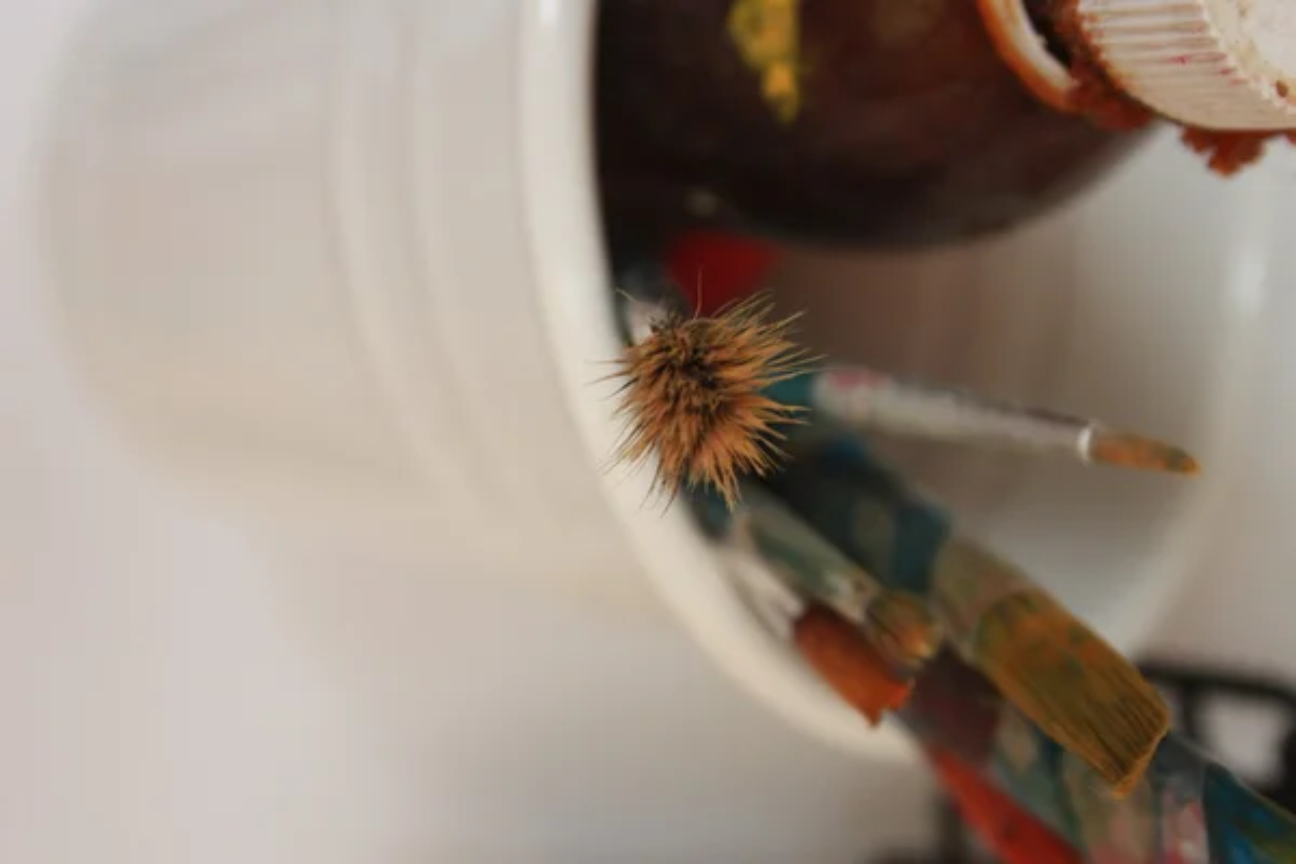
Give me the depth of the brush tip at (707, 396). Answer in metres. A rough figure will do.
0.21 m

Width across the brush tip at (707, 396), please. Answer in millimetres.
24 mm

